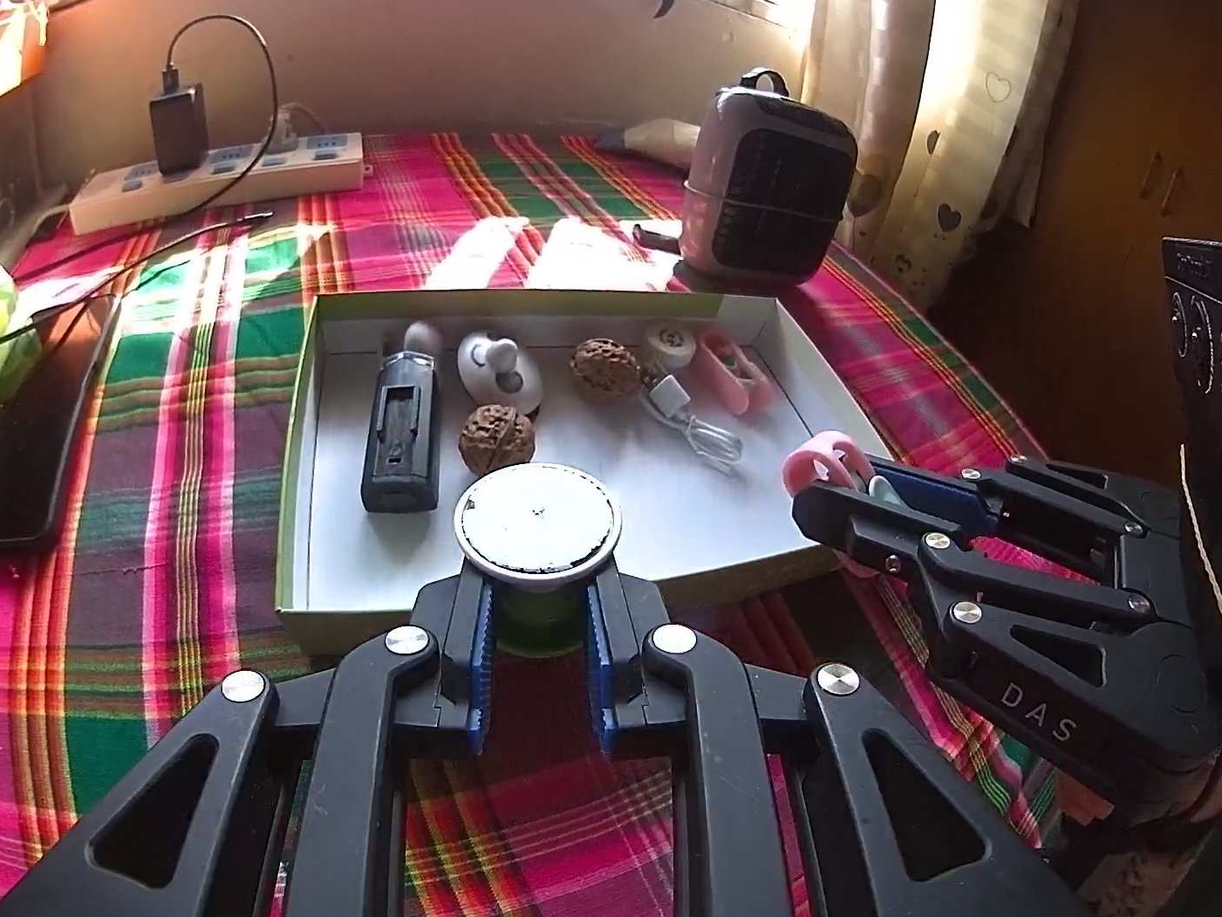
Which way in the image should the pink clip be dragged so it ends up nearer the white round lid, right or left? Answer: Left.
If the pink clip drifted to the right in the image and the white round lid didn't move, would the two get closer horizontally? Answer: No.
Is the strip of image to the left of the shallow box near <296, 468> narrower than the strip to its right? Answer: Yes.
